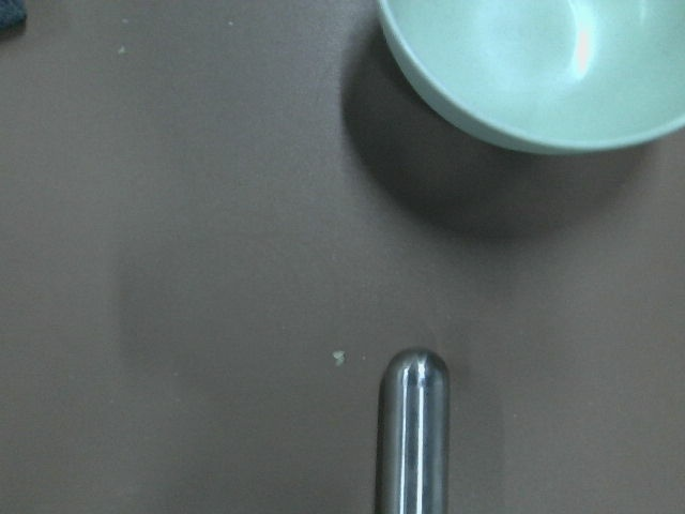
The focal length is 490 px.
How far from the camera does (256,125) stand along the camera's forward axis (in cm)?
20.7

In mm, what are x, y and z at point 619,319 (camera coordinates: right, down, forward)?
(115, 27, 207)

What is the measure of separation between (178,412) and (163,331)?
0.033 meters

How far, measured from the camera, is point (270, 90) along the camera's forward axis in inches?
8.19

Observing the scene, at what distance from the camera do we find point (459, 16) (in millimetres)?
203

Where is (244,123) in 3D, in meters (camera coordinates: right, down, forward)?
(-0.041, -0.055, 0.207)

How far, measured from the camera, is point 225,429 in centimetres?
19.8

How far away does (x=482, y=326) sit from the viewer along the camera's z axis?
0.204m

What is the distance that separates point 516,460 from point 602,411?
0.041 metres

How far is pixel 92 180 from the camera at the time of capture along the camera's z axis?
0.204 meters

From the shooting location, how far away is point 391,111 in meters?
0.209

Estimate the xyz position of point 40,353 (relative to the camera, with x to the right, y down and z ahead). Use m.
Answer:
(-0.122, 0.040, 0.199)

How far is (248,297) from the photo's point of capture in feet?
0.663

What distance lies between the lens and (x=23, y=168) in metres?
0.203

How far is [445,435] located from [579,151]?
0.116 metres

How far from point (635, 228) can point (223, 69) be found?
18.7cm

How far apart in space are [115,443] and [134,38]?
0.548ft

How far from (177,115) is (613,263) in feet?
0.634
